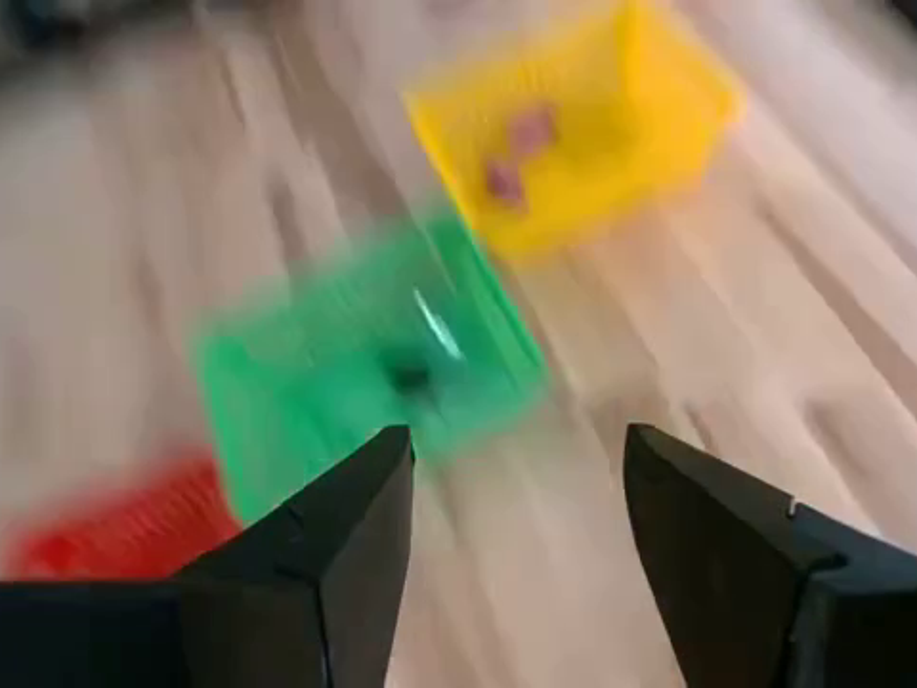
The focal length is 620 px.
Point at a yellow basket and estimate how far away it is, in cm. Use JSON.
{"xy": [633, 92], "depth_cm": 39.2}
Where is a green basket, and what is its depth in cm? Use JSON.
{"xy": [390, 344], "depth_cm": 35.9}
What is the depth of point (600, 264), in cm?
35.3
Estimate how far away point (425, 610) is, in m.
0.292
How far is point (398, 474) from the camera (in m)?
0.085
